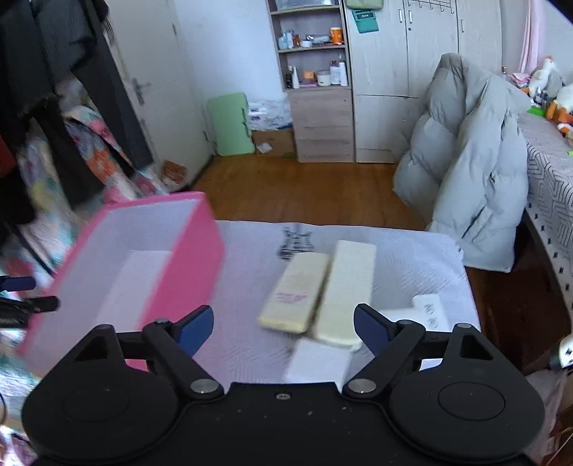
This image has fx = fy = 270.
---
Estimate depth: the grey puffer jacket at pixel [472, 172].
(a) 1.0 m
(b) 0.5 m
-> (b) 0.5 m
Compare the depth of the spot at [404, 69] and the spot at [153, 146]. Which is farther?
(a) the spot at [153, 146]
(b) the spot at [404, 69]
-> (a) the spot at [153, 146]
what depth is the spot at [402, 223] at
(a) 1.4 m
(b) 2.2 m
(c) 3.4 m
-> (a) 1.4 m
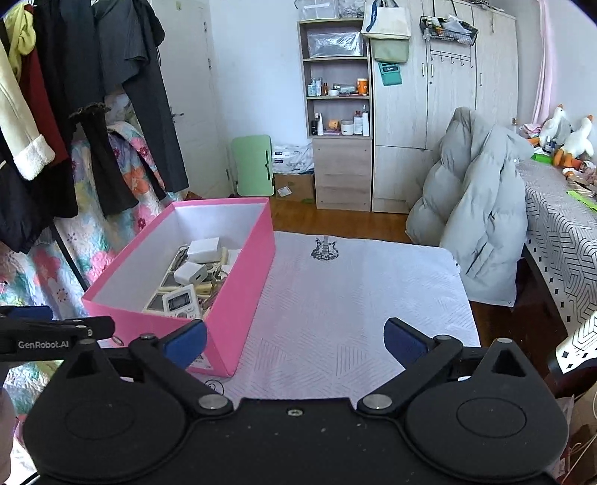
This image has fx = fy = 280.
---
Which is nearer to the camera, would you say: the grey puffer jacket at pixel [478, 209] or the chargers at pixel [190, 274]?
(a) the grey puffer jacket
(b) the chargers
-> (b) the chargers
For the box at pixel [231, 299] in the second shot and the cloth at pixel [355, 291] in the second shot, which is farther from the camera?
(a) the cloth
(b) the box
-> (a) the cloth
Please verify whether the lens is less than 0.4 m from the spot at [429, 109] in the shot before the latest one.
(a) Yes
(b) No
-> (b) No
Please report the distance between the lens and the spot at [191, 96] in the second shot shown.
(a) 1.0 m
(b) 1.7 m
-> (b) 1.7 m
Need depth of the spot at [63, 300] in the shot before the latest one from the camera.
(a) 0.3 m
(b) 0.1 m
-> (a) 0.3 m
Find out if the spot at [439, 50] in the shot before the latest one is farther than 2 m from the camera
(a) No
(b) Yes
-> (a) No
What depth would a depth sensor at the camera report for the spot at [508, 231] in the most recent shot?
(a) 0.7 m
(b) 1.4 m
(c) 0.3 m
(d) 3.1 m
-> (a) 0.7 m
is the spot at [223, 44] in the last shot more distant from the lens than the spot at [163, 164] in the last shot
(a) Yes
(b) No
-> (a) Yes
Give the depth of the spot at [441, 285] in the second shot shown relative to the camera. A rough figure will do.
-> 0.4 m
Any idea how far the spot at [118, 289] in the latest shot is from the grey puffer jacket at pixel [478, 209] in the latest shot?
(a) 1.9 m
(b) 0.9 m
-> (b) 0.9 m
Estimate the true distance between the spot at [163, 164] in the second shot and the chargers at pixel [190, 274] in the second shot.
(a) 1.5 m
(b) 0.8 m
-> (b) 0.8 m
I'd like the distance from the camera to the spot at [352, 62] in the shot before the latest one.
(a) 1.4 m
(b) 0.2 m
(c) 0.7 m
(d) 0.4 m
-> (a) 1.4 m
